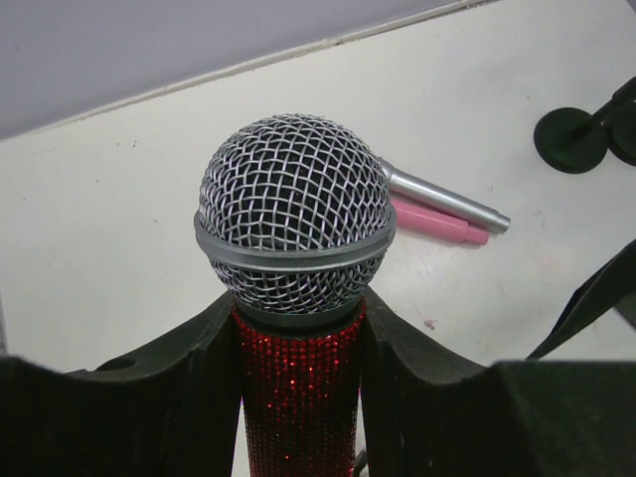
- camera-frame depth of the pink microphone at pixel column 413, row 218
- 54 centimeters
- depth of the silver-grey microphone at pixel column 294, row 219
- 8 centimeters
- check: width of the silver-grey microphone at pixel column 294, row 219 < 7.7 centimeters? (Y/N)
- Y
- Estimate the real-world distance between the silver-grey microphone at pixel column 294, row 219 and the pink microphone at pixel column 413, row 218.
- 47 centimeters
